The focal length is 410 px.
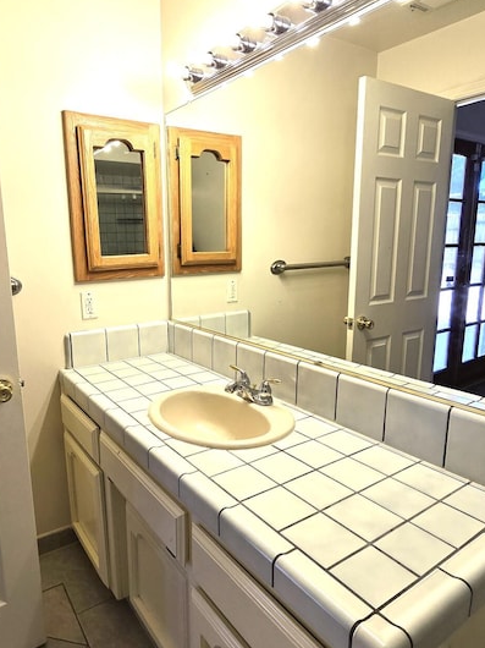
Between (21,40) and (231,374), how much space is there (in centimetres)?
144

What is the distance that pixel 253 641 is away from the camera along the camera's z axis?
0.77 meters

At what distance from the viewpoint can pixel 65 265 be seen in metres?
1.61

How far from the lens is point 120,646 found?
4.58 ft

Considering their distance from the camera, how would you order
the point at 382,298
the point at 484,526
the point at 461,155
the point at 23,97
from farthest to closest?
1. the point at 23,97
2. the point at 382,298
3. the point at 461,155
4. the point at 484,526

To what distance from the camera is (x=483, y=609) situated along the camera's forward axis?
78cm

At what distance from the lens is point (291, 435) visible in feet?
3.75

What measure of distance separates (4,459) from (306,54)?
152 cm

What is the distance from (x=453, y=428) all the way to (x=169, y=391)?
0.84 meters

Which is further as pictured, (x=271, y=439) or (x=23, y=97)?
(x=23, y=97)

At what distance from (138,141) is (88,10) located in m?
0.50

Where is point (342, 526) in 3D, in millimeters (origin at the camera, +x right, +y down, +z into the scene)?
(174, 366, 796)

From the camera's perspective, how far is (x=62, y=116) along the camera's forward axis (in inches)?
58.7

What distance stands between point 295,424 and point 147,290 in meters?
0.98

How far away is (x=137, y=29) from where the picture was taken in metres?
1.64

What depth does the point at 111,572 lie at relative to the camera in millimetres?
1408

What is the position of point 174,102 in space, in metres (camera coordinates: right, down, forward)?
(-0.30, -0.95, 1.70)

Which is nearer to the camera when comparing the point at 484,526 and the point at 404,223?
the point at 484,526

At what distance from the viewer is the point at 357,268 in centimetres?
122

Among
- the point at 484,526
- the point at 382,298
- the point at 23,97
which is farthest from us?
the point at 23,97

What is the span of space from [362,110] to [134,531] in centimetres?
136

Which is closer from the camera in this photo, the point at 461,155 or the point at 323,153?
the point at 461,155

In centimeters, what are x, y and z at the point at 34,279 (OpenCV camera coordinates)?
(-83, -18, 154)
